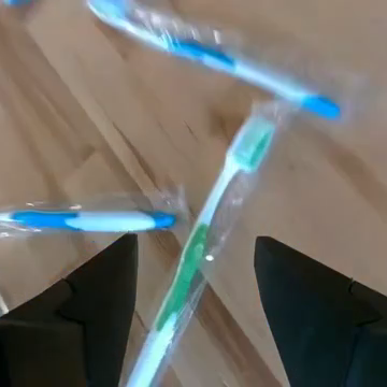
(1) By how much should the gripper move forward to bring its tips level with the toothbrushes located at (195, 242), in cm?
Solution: 7.8
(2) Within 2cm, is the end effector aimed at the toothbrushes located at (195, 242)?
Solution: Nope.
